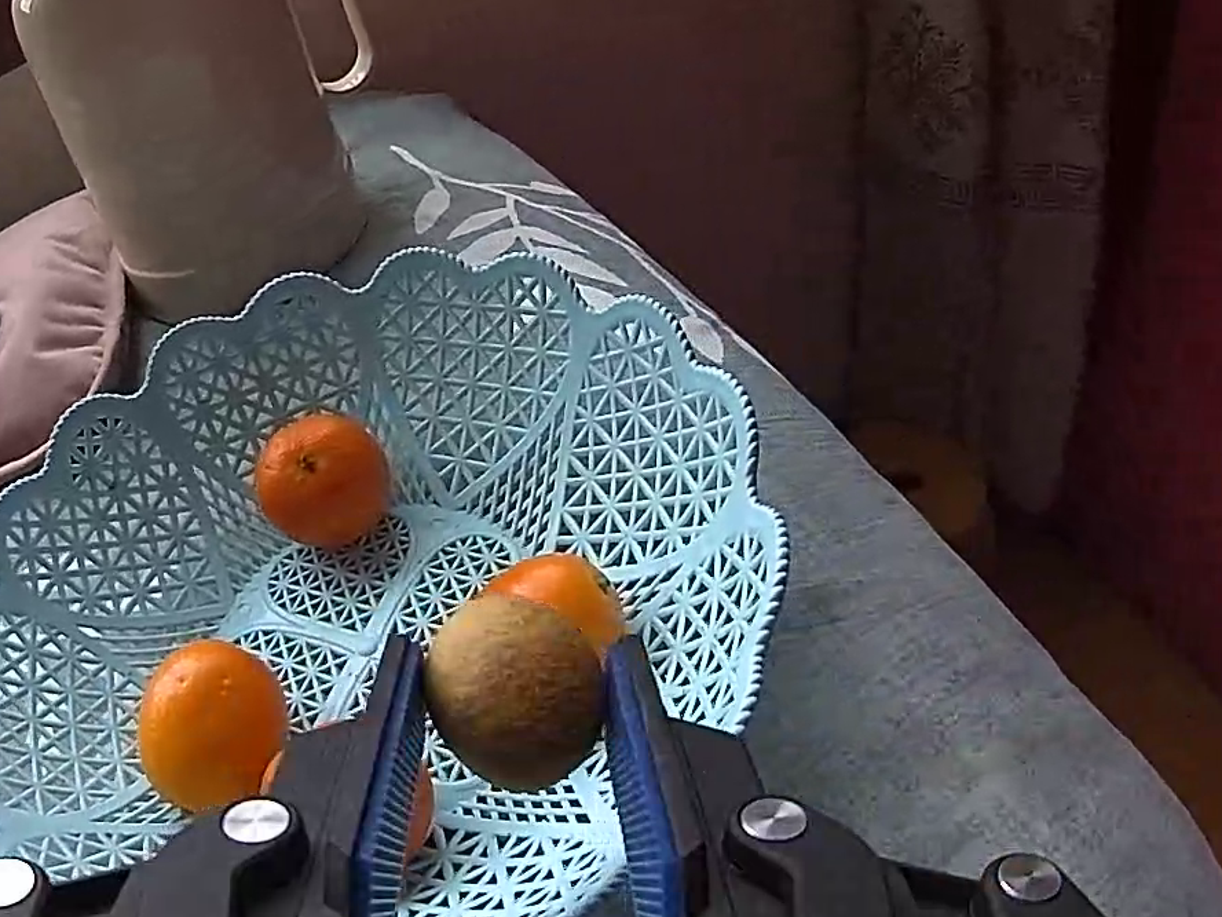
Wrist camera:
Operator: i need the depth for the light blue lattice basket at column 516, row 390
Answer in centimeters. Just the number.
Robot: 25.3
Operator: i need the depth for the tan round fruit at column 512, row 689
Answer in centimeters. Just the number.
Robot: 10.8
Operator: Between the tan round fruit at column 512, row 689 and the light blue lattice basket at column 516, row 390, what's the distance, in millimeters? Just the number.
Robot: 153
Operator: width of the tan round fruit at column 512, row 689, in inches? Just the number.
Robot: 1.1
